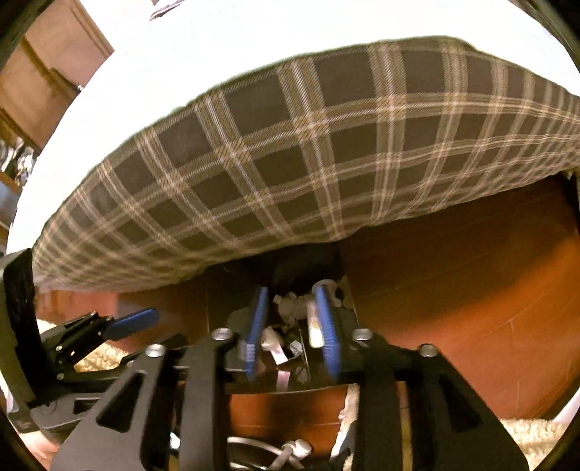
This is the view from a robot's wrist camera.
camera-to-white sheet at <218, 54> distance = 6.6 centimeters
